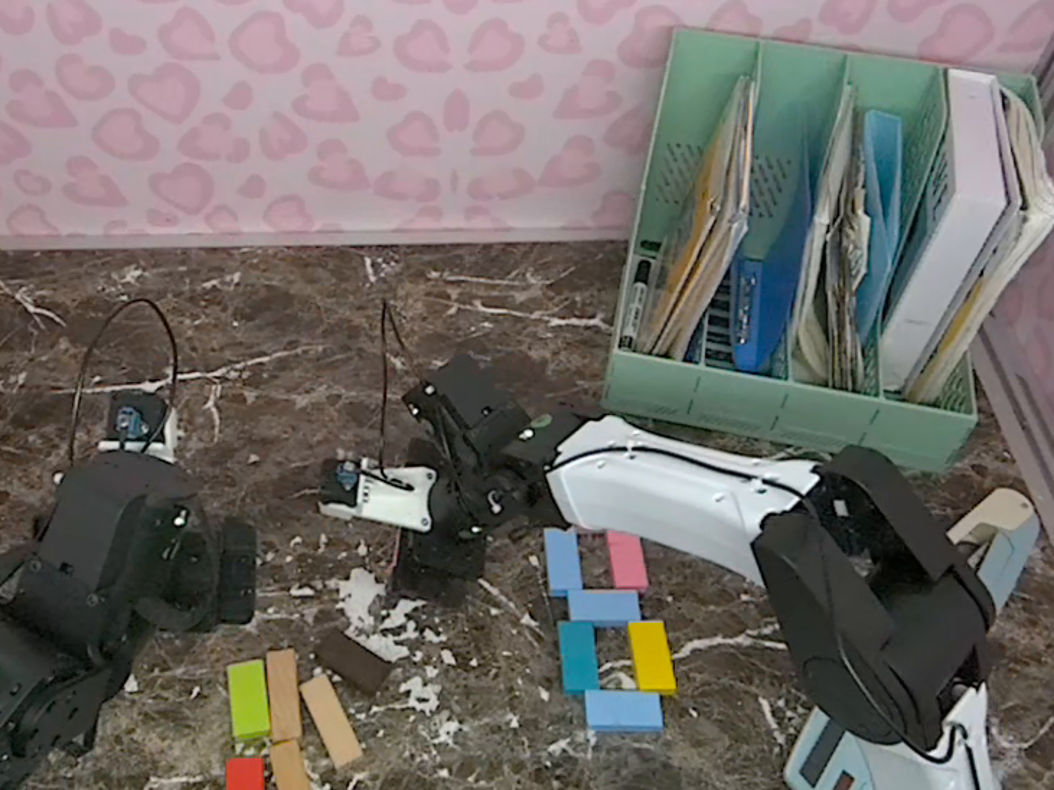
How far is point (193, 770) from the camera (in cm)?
86.4
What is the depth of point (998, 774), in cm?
85.4
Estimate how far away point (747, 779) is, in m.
0.85
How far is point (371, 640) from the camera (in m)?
0.93
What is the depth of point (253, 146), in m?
1.18
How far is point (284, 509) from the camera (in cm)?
101.8
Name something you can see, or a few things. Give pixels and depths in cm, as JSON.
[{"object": "dark brown block", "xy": [338, 652], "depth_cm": 91.5}, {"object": "blue mesh folder", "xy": [763, 270], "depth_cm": 119.9}, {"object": "wooden block tilted", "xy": [335, 727], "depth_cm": 87.1}, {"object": "white binder folder", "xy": [992, 202], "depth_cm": 89.0}, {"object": "wooden block", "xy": [293, 779], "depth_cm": 85.0}, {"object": "red block", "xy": [247, 780], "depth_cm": 85.3}]
